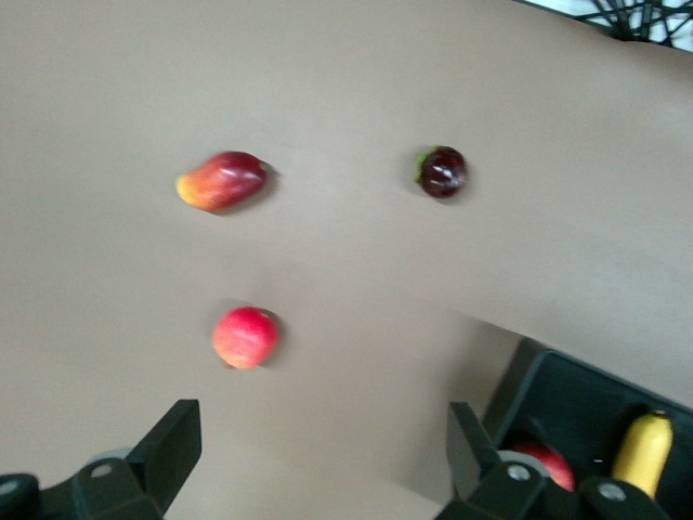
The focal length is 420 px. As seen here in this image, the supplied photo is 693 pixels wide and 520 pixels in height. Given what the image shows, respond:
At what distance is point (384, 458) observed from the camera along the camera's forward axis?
573 mm

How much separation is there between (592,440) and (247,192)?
0.542 meters

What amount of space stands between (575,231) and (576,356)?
0.158 metres

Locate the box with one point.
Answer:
(563, 390)

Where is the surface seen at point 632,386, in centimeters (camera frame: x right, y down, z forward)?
(29.8, 12.8, 43.7)

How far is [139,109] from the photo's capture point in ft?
1.954

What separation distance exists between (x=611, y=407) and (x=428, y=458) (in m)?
0.240

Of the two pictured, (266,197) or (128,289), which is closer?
(266,197)

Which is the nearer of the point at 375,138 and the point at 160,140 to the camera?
the point at 375,138

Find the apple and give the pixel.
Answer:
(550, 460)

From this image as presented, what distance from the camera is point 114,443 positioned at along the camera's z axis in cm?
64.3

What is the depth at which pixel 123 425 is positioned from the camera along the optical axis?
2.091ft

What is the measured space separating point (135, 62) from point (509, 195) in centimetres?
54.7

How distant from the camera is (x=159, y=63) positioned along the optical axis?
586 mm

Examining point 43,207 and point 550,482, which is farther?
point 43,207

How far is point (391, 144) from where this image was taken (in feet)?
1.779

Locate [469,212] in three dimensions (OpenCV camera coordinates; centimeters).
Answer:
(15.2, -6.6, 53.3)

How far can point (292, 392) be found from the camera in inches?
23.14

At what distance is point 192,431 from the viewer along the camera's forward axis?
14.4 centimetres
